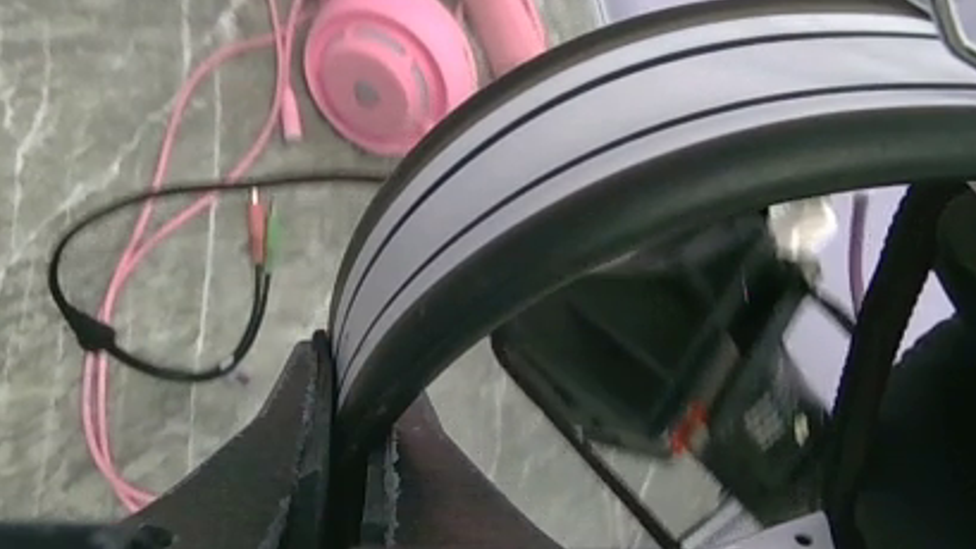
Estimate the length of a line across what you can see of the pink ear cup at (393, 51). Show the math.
Physical span: about 9.9 cm
Edges: (322, 114), (444, 7)
Apparent span = sqrt((444 - 322)^2 + (114 - 7)^2) = 162 px
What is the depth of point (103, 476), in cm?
45.4
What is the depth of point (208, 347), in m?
0.505
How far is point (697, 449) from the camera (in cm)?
33.4
